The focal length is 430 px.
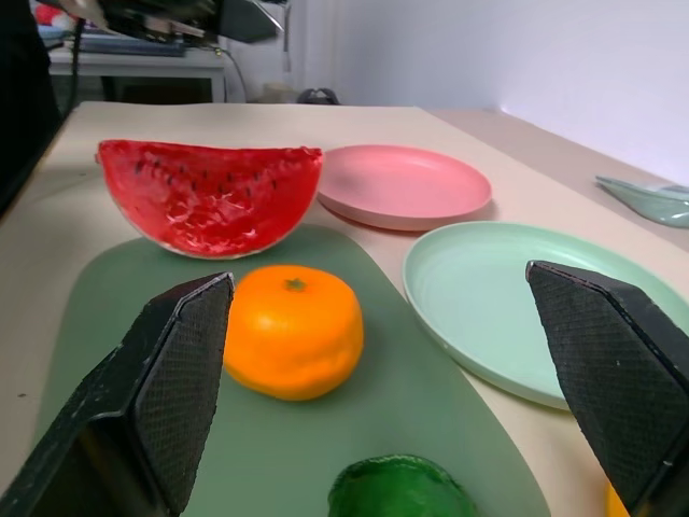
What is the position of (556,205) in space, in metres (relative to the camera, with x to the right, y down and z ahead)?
(0.247, -0.059, 0.478)

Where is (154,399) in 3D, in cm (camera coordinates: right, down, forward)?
(-2.7, 2.1, 6.2)

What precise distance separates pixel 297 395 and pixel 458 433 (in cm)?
8.2

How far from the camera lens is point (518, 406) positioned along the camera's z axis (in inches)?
8.97

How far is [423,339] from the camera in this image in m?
0.263

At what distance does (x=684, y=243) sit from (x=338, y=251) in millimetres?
364

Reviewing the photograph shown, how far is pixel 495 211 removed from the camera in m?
0.448

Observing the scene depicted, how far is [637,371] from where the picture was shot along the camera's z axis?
0.215ft

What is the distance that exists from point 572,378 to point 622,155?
723 mm

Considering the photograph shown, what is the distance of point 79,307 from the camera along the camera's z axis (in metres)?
0.263

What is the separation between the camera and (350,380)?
0.751 ft

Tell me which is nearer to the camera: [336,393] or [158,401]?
[158,401]

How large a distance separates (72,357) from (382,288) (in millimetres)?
196

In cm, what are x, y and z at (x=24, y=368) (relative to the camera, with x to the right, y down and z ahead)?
(-16.5, 5.9, 21.9)

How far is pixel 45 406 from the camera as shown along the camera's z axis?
20.1 centimetres

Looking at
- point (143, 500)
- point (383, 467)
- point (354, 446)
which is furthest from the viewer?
point (354, 446)

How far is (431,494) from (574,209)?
42.7 cm

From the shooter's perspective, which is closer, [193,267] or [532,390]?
[532,390]

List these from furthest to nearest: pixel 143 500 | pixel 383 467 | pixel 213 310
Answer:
pixel 383 467 > pixel 213 310 > pixel 143 500

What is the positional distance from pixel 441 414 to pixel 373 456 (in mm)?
47

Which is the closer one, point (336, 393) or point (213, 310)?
point (213, 310)

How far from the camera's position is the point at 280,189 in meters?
0.309

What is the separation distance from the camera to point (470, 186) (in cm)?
47.8
